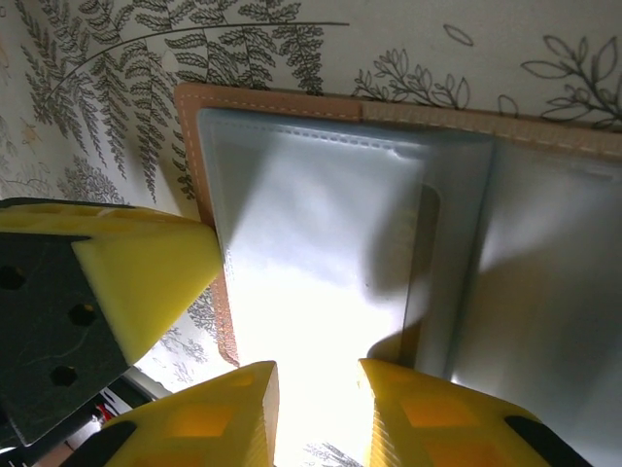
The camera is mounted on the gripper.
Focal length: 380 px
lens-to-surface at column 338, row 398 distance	11.5 centimetres
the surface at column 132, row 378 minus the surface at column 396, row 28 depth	19.5 centimetres
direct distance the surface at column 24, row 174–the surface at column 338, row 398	21.3 centimetres
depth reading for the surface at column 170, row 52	10.3 centimetres
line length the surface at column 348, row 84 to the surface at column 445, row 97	2.0 centimetres
